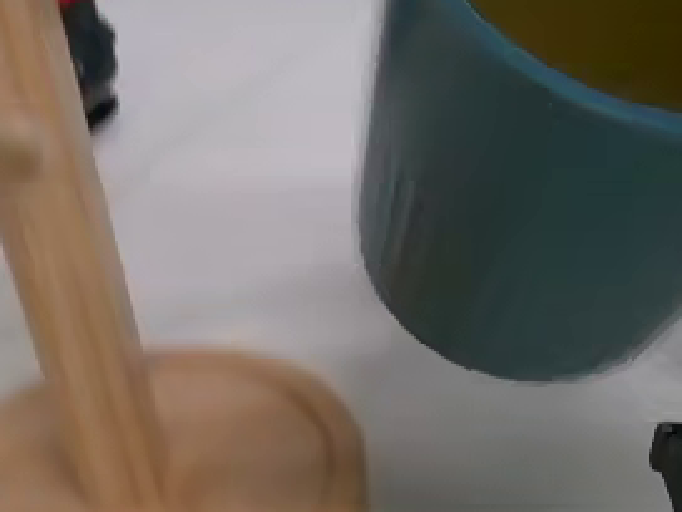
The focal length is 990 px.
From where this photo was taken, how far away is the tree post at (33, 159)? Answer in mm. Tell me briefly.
About 204 mm from the camera.
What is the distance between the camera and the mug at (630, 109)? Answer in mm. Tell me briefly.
Roughly 127 mm.
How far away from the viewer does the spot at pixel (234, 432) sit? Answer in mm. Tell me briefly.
Roughly 275 mm from the viewpoint.
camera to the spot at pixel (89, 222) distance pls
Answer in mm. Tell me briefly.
I'd estimate 217 mm.
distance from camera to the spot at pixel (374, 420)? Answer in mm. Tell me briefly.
It's roughly 292 mm from the lens.
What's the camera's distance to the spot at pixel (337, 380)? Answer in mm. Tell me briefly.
The camera is 312 mm from the spot at pixel (337, 380).
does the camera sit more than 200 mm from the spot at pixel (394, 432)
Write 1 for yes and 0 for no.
1
